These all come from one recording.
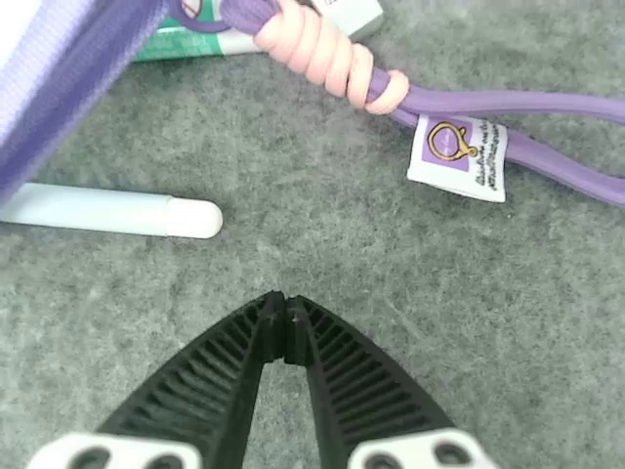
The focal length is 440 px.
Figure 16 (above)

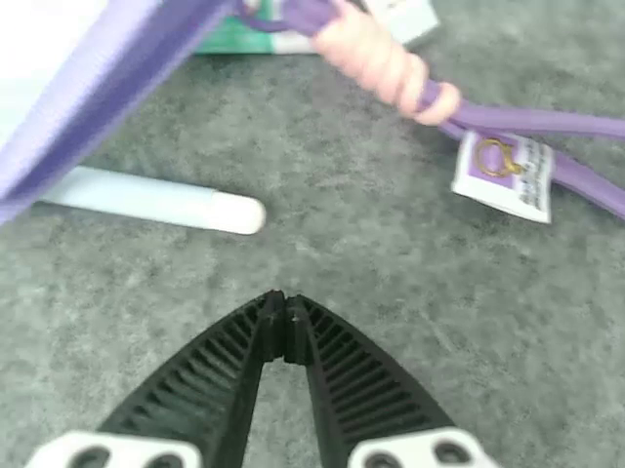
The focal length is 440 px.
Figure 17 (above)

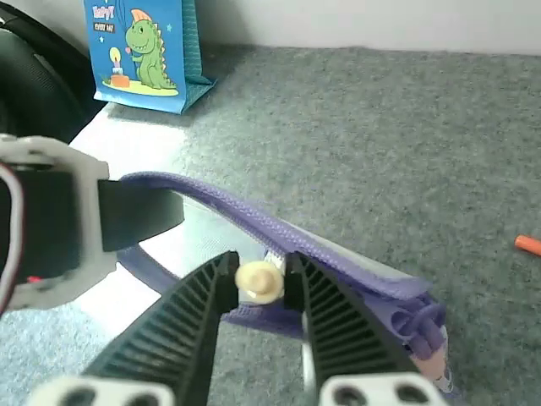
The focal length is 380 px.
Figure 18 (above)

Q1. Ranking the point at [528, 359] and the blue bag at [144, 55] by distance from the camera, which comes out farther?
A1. the blue bag at [144, 55]

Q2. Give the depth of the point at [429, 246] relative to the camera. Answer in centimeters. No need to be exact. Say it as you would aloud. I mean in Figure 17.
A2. fourteen centimetres

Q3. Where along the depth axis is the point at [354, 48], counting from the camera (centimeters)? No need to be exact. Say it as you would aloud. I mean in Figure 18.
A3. forty-eight centimetres

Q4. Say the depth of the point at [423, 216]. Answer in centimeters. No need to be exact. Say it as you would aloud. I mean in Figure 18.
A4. thirty-three centimetres

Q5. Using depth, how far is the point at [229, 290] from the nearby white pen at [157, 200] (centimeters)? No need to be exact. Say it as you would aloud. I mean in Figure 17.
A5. three centimetres

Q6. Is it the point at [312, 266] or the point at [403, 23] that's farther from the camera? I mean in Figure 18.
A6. the point at [403, 23]

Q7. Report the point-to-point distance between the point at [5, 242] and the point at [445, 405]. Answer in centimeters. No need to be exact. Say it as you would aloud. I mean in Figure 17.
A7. fourteen centimetres

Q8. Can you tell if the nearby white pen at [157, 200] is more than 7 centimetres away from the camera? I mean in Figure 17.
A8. yes

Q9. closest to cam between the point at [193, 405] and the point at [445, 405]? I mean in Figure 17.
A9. the point at [193, 405]

